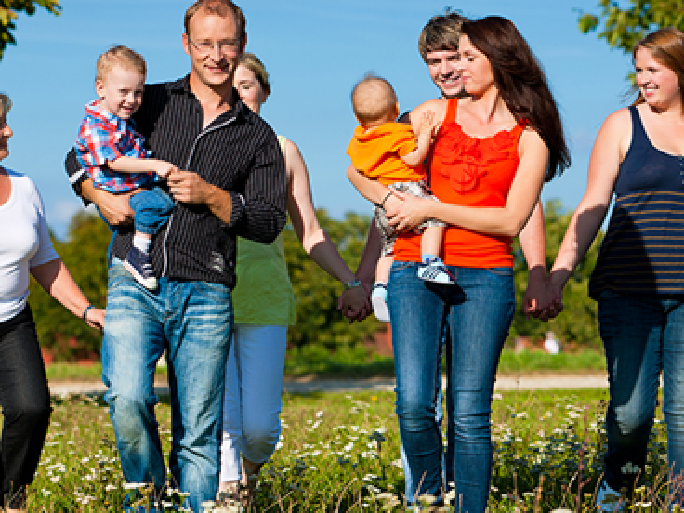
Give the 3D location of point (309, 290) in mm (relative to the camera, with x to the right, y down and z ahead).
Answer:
(-1252, 1314, 39942)

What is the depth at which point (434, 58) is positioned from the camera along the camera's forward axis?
4158 mm

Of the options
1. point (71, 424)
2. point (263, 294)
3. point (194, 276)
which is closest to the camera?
point (194, 276)

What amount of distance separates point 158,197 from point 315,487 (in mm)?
2069

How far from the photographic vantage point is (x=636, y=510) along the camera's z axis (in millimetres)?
4522

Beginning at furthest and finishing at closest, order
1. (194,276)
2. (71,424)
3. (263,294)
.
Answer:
(71,424) > (263,294) > (194,276)

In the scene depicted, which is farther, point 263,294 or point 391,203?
point 263,294

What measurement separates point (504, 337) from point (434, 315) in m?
0.29

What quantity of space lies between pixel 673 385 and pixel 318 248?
1.57 metres

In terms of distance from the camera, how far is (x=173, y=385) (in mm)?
4009

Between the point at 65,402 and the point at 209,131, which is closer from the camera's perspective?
the point at 209,131

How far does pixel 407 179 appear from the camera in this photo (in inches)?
161

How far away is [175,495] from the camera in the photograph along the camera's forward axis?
13.4ft

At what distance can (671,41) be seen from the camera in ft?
14.1

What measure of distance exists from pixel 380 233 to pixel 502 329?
734 millimetres

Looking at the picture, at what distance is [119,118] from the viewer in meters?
3.83

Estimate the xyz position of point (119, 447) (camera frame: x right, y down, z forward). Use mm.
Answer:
(-825, 708, 3841)

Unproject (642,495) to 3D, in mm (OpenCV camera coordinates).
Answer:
(1298, 1036, 4631)

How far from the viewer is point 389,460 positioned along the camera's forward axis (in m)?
5.91

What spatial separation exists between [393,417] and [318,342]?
3105 cm

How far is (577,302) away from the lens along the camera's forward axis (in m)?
31.9

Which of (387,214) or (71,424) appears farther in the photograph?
(71,424)

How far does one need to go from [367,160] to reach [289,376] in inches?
462
